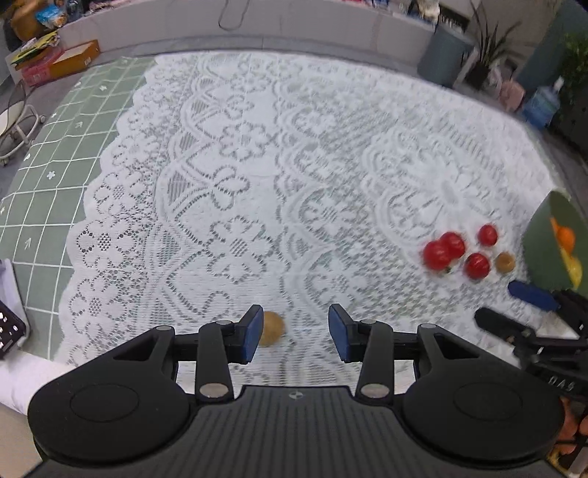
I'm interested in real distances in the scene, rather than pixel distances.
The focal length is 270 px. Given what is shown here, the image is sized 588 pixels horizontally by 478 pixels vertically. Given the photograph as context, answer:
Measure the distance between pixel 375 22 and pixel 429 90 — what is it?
1225 millimetres

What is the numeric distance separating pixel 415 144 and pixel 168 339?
394 millimetres

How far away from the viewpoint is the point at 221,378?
6.7 cm

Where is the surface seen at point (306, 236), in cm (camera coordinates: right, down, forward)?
(1.1, -0.9, 26.3)

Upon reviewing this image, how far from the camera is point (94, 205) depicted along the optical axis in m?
0.241

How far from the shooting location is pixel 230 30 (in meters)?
1.190

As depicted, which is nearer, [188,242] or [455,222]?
[188,242]

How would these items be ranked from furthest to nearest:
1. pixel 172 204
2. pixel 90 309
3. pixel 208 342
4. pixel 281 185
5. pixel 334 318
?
pixel 281 185 > pixel 172 204 > pixel 90 309 > pixel 334 318 > pixel 208 342

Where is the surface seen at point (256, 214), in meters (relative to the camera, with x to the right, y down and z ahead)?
(-0.038, -0.030, 0.266)

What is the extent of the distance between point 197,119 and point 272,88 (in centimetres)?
12.8

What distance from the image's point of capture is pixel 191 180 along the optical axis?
0.271m

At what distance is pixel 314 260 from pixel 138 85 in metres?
0.400

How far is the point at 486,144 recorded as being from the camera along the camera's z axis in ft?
1.345

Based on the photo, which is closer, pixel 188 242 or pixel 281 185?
pixel 188 242

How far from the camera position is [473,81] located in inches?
57.42

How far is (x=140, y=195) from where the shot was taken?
0.256 m

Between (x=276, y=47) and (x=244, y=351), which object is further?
(x=276, y=47)

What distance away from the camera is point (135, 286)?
0.710 feet

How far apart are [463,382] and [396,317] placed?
194 millimetres

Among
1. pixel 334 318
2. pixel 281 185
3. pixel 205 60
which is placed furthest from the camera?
pixel 205 60

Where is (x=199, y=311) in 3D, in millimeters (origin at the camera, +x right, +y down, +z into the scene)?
(-81, 55, 218)

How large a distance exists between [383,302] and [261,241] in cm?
12.7

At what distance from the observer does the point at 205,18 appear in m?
1.087
